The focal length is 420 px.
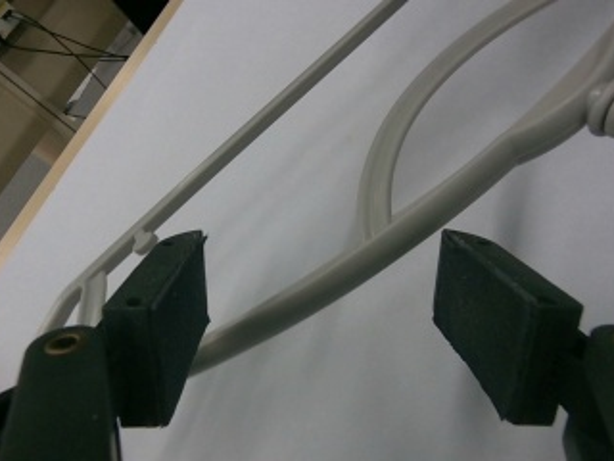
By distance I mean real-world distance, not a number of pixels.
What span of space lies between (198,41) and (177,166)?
0.169 m

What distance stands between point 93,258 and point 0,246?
0.693ft

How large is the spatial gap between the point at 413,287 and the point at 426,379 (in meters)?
0.038

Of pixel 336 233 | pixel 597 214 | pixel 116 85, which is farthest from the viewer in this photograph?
pixel 116 85

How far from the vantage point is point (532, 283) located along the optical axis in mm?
77

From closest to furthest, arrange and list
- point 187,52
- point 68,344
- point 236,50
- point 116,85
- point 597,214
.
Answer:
1. point 68,344
2. point 597,214
3. point 236,50
4. point 187,52
5. point 116,85

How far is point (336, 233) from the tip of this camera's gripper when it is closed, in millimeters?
97

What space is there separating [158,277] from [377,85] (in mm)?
209

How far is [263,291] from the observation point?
21.2cm

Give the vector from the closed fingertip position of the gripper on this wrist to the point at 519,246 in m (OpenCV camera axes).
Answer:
(0.078, -0.001, 0.052)

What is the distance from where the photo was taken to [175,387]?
0.080 meters

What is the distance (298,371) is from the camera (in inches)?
7.13

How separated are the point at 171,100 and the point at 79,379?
0.353m

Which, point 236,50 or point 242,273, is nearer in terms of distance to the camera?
point 242,273

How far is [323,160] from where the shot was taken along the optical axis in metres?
0.241

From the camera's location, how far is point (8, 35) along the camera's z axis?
133.7 cm

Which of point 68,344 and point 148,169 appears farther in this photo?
point 148,169

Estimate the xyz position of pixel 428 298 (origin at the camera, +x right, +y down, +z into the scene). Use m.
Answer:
(0.049, 0.028, 0.171)

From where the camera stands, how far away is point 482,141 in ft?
0.650

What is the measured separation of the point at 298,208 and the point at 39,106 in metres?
1.624

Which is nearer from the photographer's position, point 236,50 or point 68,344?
point 68,344

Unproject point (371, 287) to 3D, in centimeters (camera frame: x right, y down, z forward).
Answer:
(2.8, 2.5, 18.6)

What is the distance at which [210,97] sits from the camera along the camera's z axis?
0.339 meters

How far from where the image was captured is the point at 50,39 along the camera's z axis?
4.720ft

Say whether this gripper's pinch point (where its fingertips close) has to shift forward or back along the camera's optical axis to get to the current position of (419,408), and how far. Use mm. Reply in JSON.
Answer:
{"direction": "forward", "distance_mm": 39}

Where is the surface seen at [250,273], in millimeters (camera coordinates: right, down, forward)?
(-31, 23, 222)

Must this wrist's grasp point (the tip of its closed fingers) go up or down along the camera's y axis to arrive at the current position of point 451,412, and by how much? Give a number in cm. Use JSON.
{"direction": "down", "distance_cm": 5.6}
